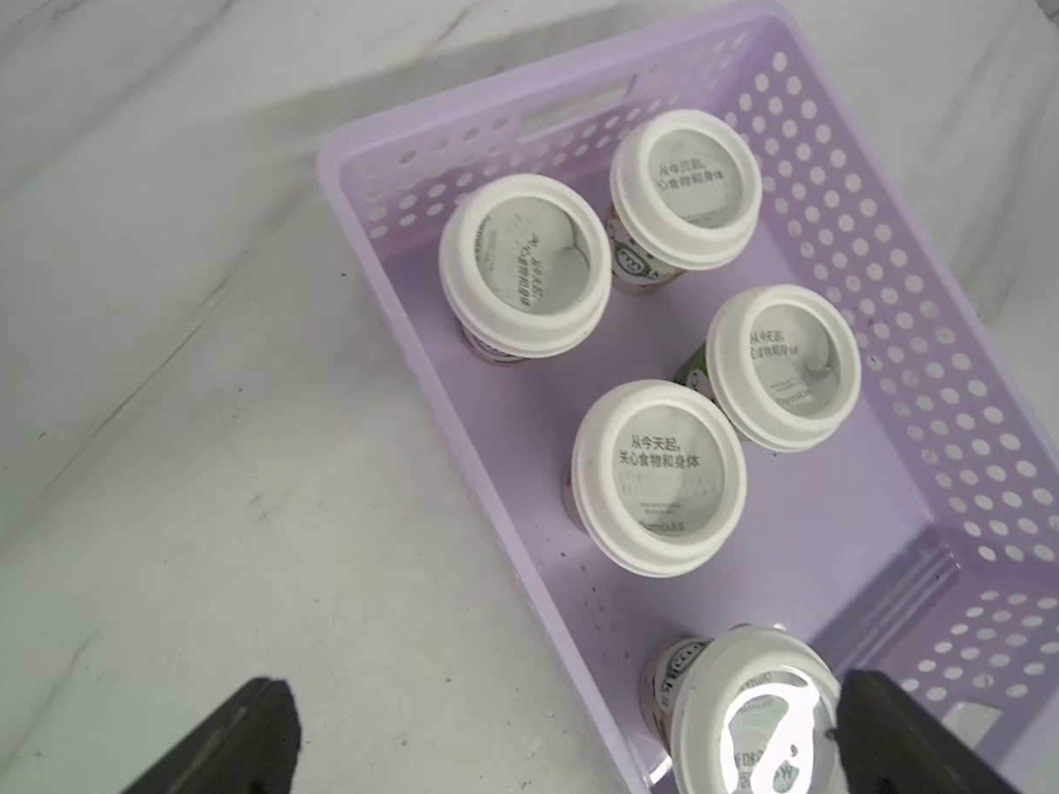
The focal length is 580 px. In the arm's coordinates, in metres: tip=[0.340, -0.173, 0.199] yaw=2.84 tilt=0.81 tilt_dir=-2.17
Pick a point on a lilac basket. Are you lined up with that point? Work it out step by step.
Lilac basket: at (921, 546)
Going straight down, the gripper lands at: (429, 608)
Error right in the picture ≈ 0.285 m
Error up in the picture ≈ 0.025 m
Picture right, in the arm's axes = (cos(yaw), sin(yaw)) = (cos(2.84), sin(2.84)) = (-0.955, 0.297)
Picture up, in the arm's axes = (-sin(yaw), cos(yaw)) = (-0.297, -0.955)
Move = error right · picture right + error up · picture up = 0.285 · (-0.955, 0.297) + 0.025 · (-0.297, -0.955) = (-0.280, 0.061) m
New position = tip + move = (0.340, -0.173) + (-0.280, 0.061) = (0.060, -0.112) m
Distance to move = √((-0.280)² + 0.061²) = 0.287 m
Lined up (within 0.02 m)? 0.287 ≥ 0.02, so no
